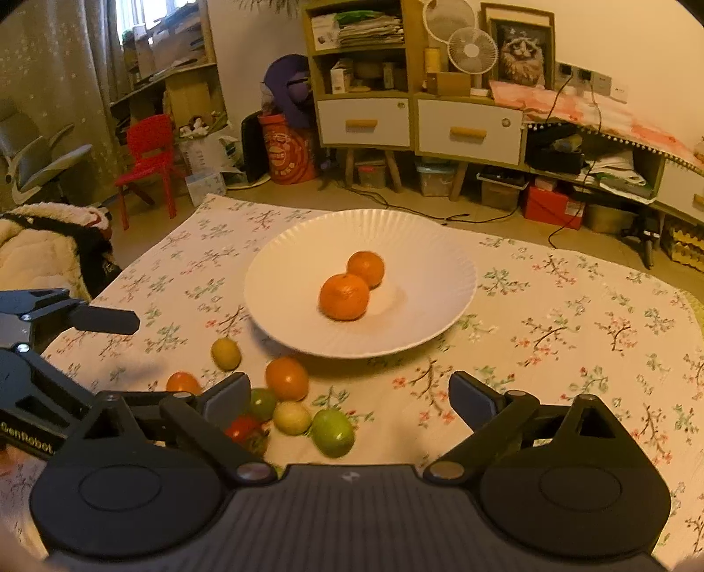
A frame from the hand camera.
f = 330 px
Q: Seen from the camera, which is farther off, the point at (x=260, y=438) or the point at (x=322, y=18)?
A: the point at (x=322, y=18)
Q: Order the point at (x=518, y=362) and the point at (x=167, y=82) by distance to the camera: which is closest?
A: the point at (x=518, y=362)
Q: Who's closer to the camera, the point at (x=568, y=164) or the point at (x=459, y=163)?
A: the point at (x=568, y=164)
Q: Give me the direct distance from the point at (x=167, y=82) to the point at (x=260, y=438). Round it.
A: 74 in
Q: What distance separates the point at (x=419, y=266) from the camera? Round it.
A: 13 in
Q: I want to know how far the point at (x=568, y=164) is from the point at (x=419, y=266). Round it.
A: 37 in
